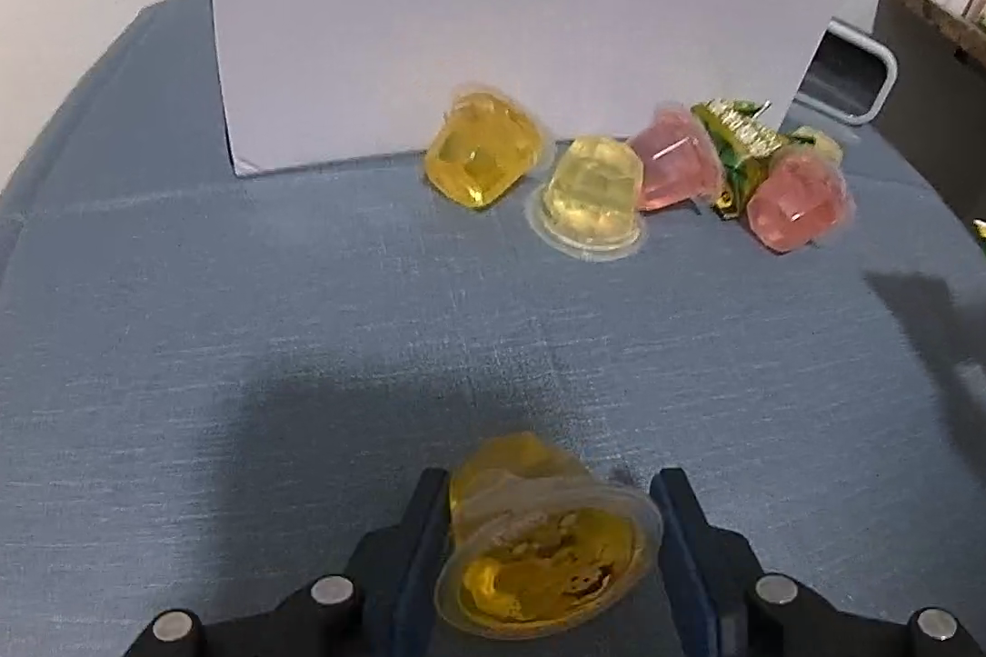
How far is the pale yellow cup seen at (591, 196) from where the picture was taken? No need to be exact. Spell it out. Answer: one hundred ninety millimetres
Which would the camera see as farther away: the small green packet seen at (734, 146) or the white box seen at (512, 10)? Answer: the small green packet
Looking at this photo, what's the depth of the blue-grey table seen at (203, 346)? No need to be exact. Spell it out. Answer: one hundred forty-one millimetres
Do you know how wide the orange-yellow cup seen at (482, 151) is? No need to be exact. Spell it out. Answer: thirty-five millimetres
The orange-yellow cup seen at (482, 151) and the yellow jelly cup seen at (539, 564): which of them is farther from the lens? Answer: the orange-yellow cup
